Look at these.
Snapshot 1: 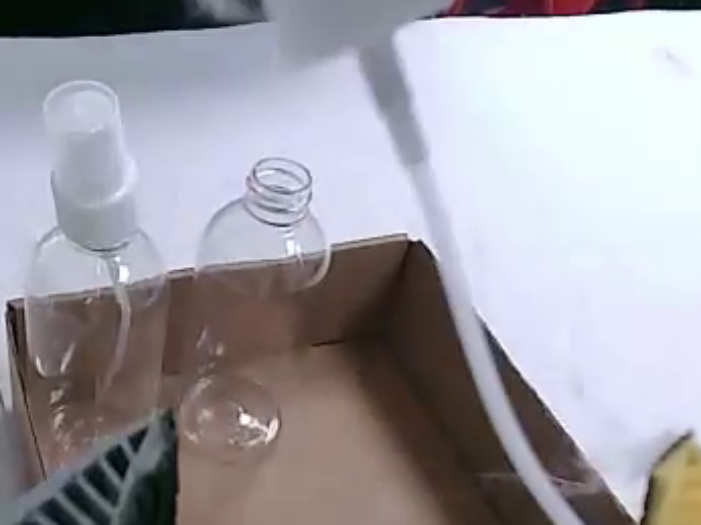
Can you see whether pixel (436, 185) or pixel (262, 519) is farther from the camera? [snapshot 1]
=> pixel (436, 185)
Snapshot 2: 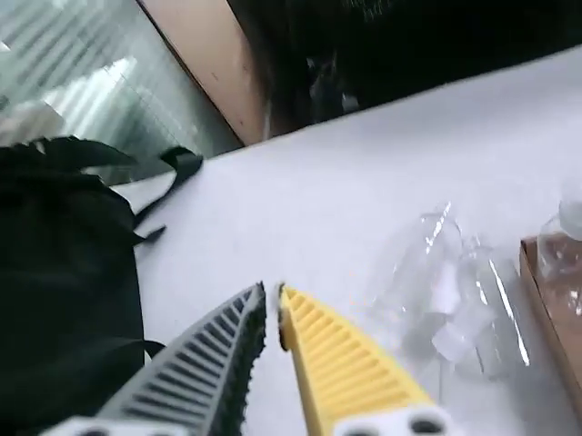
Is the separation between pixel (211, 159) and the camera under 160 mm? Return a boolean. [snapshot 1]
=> False
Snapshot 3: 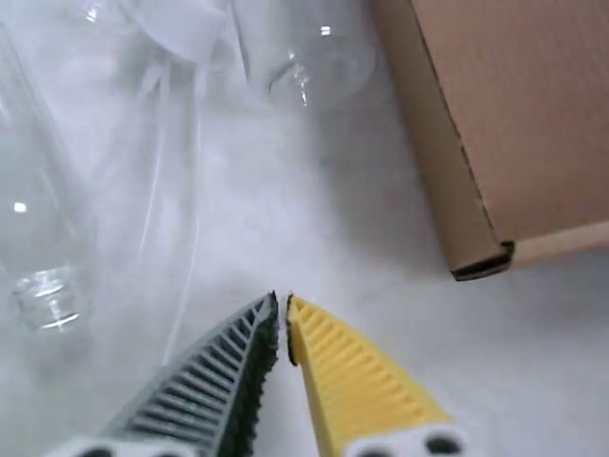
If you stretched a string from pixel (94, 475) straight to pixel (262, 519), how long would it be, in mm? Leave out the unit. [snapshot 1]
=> 191
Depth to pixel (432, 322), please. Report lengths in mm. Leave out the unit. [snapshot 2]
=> 295
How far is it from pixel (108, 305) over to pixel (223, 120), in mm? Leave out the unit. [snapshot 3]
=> 79
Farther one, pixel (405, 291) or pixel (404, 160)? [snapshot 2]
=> pixel (404, 160)
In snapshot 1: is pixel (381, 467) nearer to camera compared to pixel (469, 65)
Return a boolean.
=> True
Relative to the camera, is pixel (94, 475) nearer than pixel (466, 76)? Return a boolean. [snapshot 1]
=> True
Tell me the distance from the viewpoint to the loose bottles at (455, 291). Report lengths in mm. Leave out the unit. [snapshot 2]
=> 301
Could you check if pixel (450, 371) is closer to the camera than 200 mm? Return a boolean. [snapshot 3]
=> True
